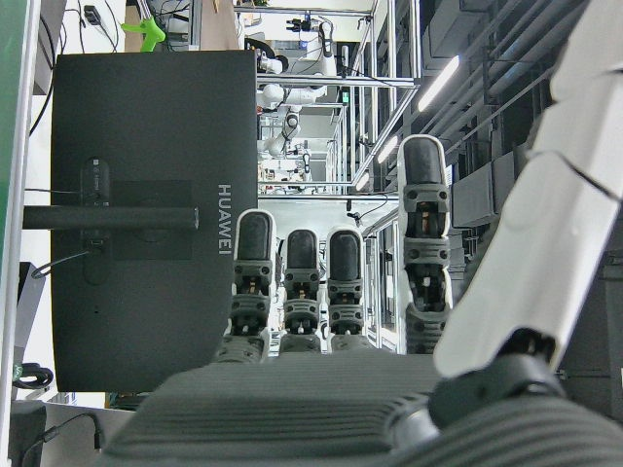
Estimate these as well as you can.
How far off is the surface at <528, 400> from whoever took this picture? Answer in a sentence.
The surface at <528, 400> lies at roughly 0.073 m from the camera.
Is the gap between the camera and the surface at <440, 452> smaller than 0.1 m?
yes
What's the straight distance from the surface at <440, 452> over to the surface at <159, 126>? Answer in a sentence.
The surface at <440, 452> and the surface at <159, 126> are 0.696 m apart.
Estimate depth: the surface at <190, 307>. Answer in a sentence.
The camera is separated from the surface at <190, 307> by 0.683 m.
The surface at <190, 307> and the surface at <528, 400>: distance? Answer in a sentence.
The 3D distance between the surface at <190, 307> and the surface at <528, 400> comes to 0.653 m.
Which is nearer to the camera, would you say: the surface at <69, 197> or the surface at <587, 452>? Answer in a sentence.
When the surface at <69, 197> and the surface at <587, 452> are compared by distance to the camera, the closer is the surface at <587, 452>.
